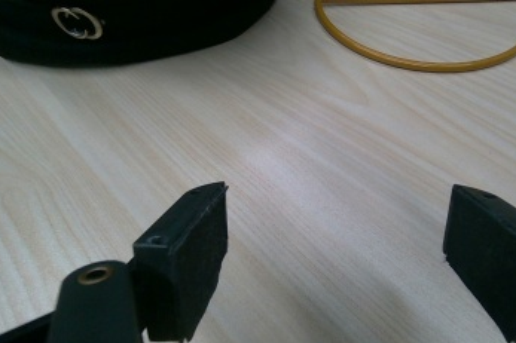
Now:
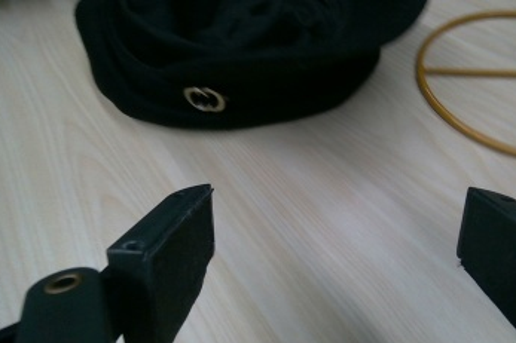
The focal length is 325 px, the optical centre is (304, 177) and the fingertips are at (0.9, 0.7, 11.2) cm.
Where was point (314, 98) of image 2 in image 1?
[207, 27]
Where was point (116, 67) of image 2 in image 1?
out of view
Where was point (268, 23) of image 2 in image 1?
out of view
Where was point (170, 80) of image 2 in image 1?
[36, 2]
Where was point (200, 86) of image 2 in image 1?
[69, 6]
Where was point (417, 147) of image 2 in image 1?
[312, 67]
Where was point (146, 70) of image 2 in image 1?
out of view
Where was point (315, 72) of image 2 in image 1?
out of view
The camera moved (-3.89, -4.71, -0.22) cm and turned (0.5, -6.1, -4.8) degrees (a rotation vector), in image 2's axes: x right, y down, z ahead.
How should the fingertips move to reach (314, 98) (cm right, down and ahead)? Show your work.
Match in image 1: (207, 27)
Lens distortion: small
Corrected for the turn = (207, 27) rotated by (-0.5, 6.1, 4.8) degrees = (256, 28)
Shift in y = 28 - 98 = -70 px
Pixels from centre = 28 - 177 = -149 px
Depth = (focal length × move down - pixels from centre × move ahead) / shift = (325 × (-4.71) - (-149) × (-0.22)) / (-70) = (-1530.75 - 32.78) / (-70) = -1563.53 / (-70) = 22.3 cm
Right of the camera = (x - centre x) × depth / focal length = (314 - 304) × 22.3 / 325 = 0.7 cm
Down from the camera = (y - centre y) × depth / focal length = (98 - 177) × 22.3 / 325 = -5.4 cm
From the fingertips = (right, down, depth) - fingertips = (0.7, -5.4, 22.3) - (0.9, 0.7, 11.2) = (-0.2, -6.1, 11.1) cm
Between the fingers? no
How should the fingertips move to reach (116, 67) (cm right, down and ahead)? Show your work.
Match in image 1: out of view, so can't triangulate
Depth ≈ 21.6 cm
Right of the camera = (x - centre x) × depth / focal length = (116 - 304) × 21.6 / 325 = -12.5 cm
Down from the camera = (y - centre y) × depth / focal length = (67 - 177) × 21.6 / 325 = -7.3 cm
From the fingertips = (right, down, depth) - fingertips = (-12.5, -7.3, 21.6) - (0.9, 0.7, 11.2) = (-13.4, -8.0, 10.4) cm
Between the fingers? no
